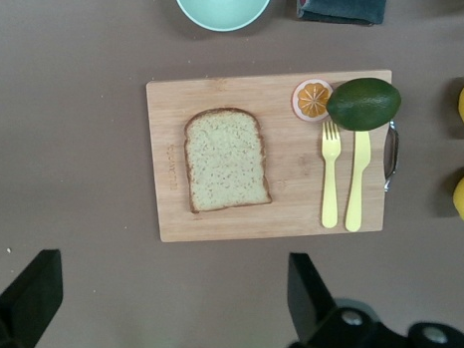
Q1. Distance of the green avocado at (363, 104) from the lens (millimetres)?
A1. ~461 millimetres

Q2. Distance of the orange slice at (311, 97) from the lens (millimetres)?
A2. ~515 millimetres

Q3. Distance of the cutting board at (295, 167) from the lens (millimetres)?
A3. ~543 millimetres

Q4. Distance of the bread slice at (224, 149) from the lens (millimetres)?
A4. ~536 millimetres

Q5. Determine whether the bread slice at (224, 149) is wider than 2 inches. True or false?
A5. true

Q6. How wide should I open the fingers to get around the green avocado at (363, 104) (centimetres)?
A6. ~8.4 centimetres

